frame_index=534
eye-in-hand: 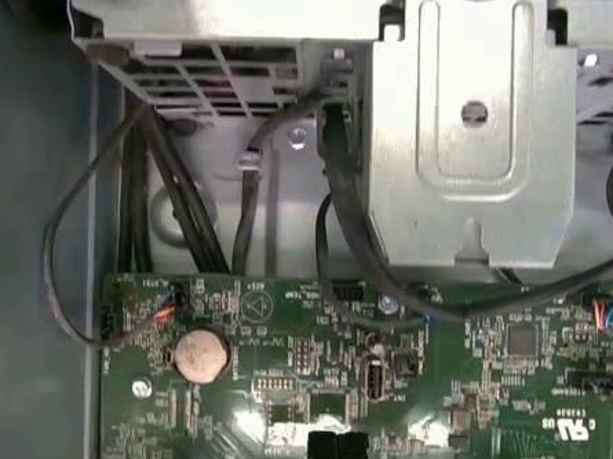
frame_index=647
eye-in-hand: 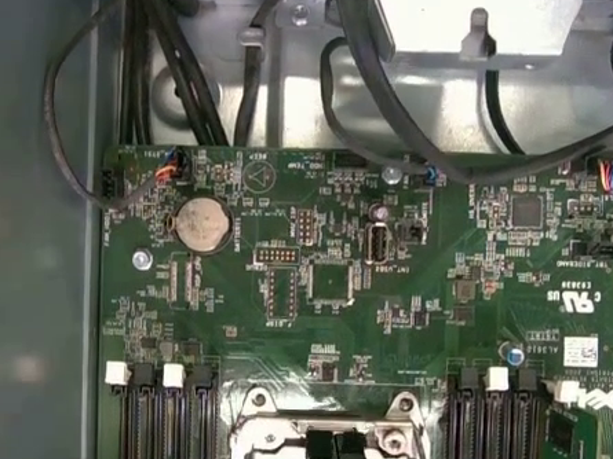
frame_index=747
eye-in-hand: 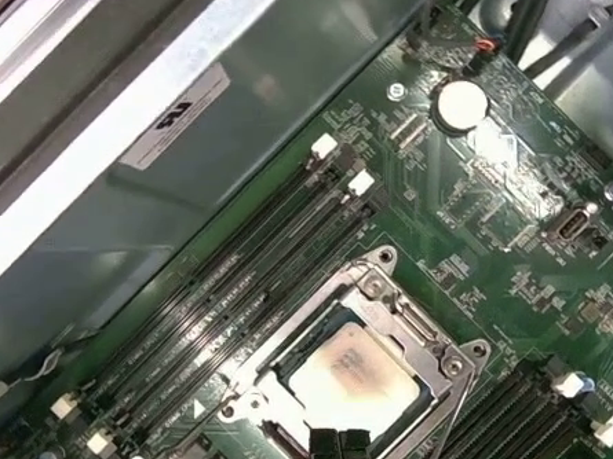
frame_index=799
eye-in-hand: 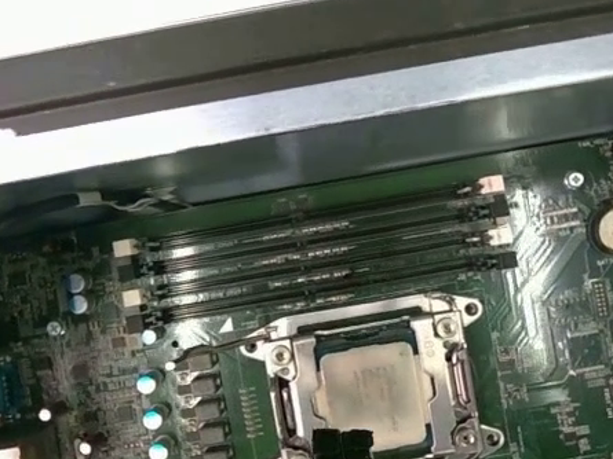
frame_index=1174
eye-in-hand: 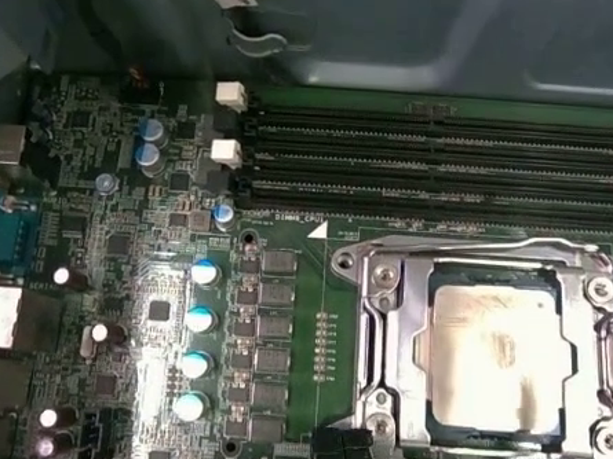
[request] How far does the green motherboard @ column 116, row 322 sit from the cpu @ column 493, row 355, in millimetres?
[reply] 119
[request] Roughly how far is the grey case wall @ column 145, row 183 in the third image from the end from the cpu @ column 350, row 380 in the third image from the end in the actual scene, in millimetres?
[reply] 125
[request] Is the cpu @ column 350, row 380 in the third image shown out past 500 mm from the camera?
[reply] No
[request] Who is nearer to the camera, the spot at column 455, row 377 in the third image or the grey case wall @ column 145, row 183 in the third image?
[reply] grey case wall @ column 145, row 183 in the third image
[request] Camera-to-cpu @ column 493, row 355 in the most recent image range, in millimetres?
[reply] 166
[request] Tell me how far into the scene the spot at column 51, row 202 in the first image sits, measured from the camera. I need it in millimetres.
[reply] 175
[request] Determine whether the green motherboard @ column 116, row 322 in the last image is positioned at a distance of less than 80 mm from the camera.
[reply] No
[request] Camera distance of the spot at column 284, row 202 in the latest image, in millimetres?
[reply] 182
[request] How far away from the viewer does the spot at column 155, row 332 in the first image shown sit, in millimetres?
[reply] 210
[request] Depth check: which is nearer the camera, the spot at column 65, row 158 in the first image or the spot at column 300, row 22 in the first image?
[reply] spot at column 300, row 22 in the first image
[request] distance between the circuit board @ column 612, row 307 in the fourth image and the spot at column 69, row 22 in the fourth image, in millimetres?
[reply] 280
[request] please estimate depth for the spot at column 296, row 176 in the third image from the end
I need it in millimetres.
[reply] 229
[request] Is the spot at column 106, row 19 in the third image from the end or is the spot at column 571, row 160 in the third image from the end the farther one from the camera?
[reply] spot at column 571, row 160 in the third image from the end
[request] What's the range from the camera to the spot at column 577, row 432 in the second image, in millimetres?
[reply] 180
